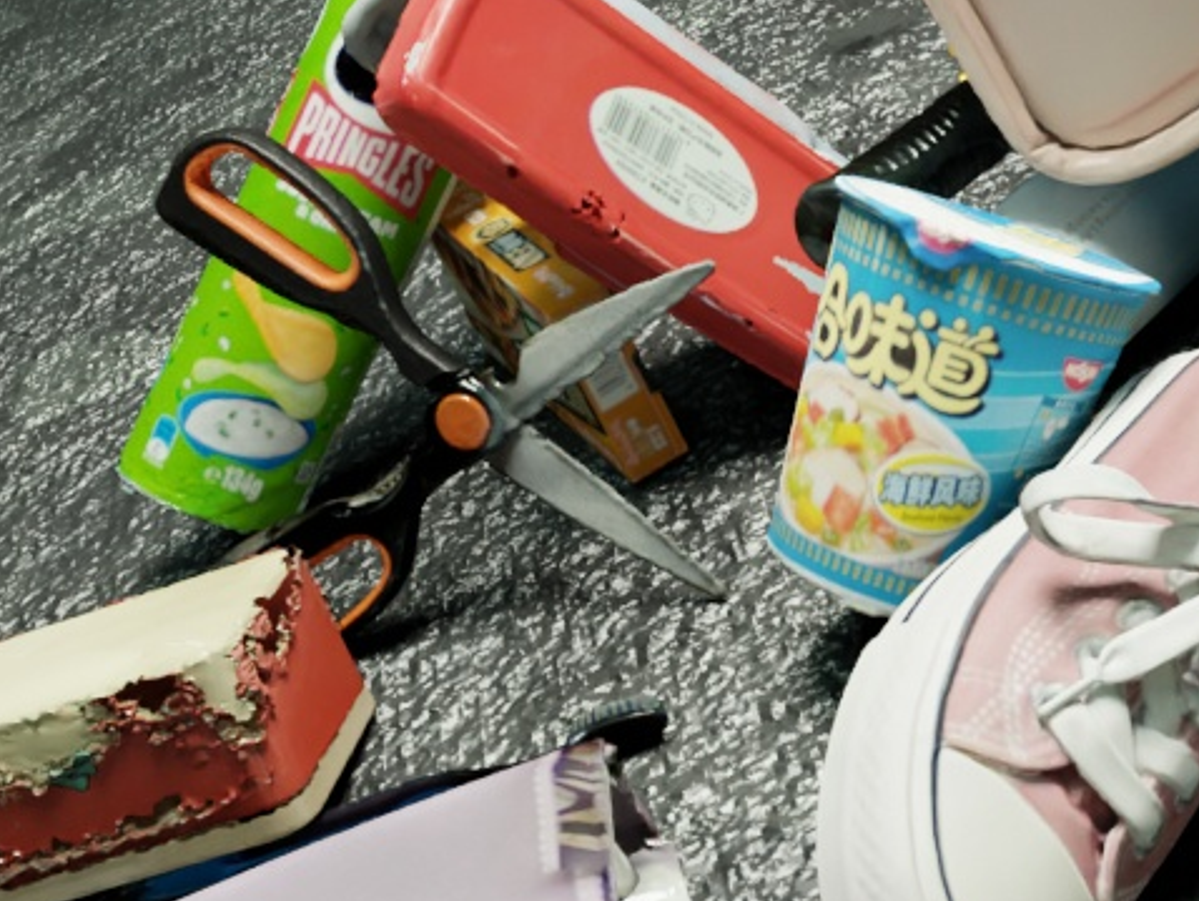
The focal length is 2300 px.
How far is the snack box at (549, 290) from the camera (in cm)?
84.5
